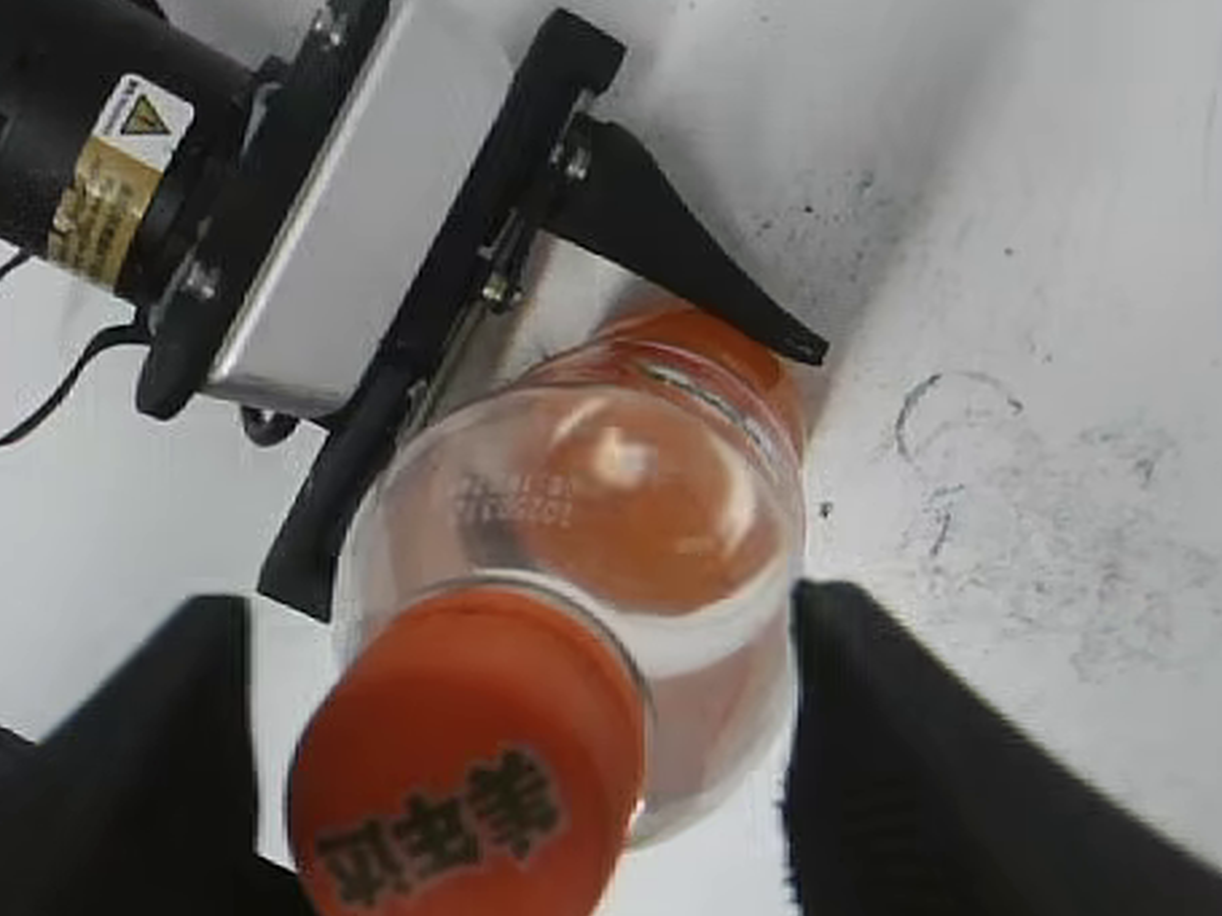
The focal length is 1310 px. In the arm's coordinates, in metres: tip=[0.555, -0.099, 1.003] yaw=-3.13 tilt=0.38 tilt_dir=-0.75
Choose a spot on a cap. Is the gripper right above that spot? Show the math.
Cap: pixel (465, 785)
Going straight down, the gripper lands at: (522, 695)
Offset right in the image ≈ 0.000 m
Offset up in the image ≈ -0.001 m
Image right, in the arm's axes = (cos(yaw), sin(yaw)) = (cos(-3.13), sin(-3.13)) = (-1.000, -0.012)
Image up, in the arm's axes = (-sin(yaw), cos(yaw)) = (0.012, -1.000)
Move = offset right × image right + offset up × image up = 0.000 × (-1.000, -0.012) + (-0.001) × (0.012, -1.000) = (0.000, 0.001) m
Goal = tip + move = (0.555, -0.099) + (0.000, 0.001) = (0.555, -0.098) m
Distance to move = √(0.000² + 0.001²) = 0.001 m
Lined up (within 0.02 m)? 0.001 < 0.02, so yes
